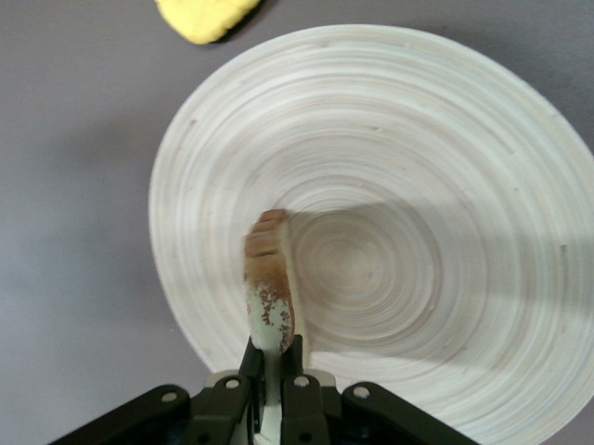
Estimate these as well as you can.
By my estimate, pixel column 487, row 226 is 0.19 meters from the camera.
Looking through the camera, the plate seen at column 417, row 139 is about 0.20 meters away.
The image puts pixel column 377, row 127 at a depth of 0.20 meters.
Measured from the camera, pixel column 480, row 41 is 0.18 meters away.
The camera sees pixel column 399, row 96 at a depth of 0.19 meters.
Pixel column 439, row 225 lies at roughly 0.21 meters from the camera.
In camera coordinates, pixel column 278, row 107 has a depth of 0.22 meters.
